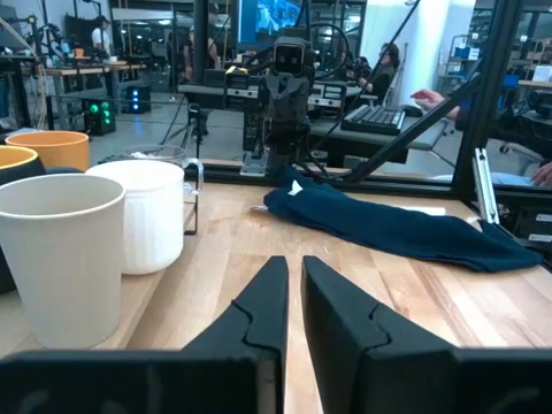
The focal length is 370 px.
From where the picture was taken, the point at column 78, row 313 is about 239 mm away.
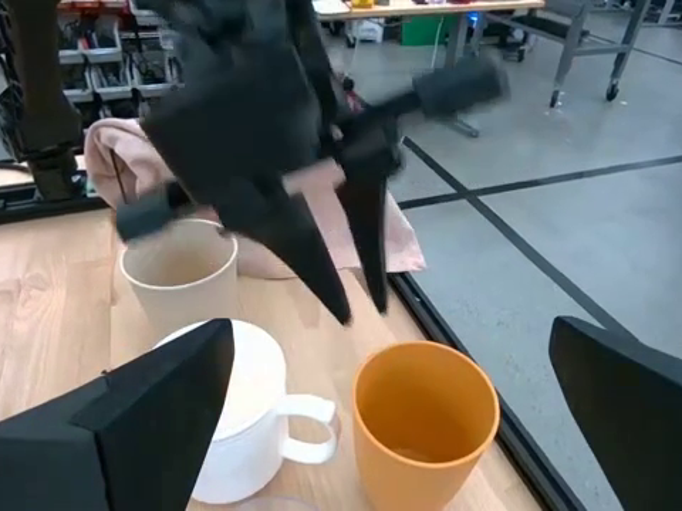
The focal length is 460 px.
From where the picture was taken, the small orange cup at column 428, row 413 is about 292 mm away.
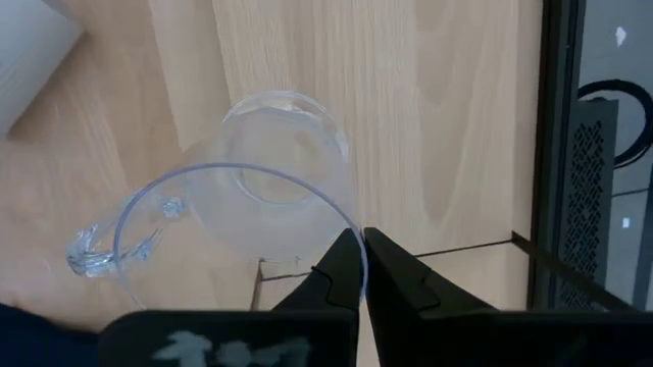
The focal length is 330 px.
From where the picture was taken, the point at column 83, row 97 is about 244 mm away.
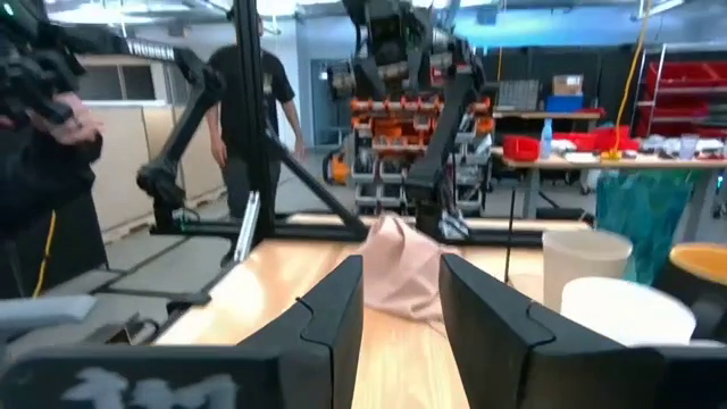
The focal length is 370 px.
From where the picture was taken, the point at column 662, row 94 is about 3462 mm away.
